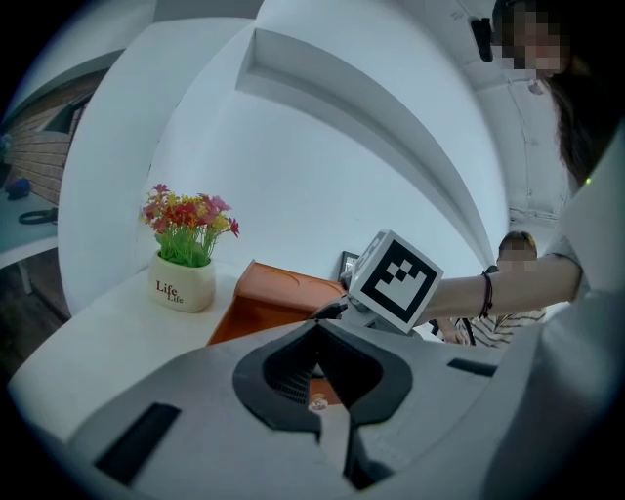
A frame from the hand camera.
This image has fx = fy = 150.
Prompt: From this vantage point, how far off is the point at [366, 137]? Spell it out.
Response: Five hundred four millimetres

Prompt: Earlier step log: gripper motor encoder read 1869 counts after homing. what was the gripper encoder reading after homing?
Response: 1869 counts

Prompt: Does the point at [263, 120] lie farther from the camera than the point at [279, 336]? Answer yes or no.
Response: Yes

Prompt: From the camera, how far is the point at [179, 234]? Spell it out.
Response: One hundred seventy-four millimetres

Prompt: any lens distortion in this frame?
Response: Yes, strong fisheye with dark corners

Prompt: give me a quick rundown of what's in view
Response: A wide fisheye view over a white tabletop with a cream pot of colourful flowers and an orange-brown open box-like object, with the gripper jaws in the foreground. A white cube with a black-and-white marker sits near a person's outstretched arm. Another person in a striped top is in the background, and part of a second table shows at the far left.

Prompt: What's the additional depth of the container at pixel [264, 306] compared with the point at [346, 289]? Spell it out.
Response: Thirty-eight millimetres

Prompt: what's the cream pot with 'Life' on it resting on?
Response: It's sitting on the white tabletop.

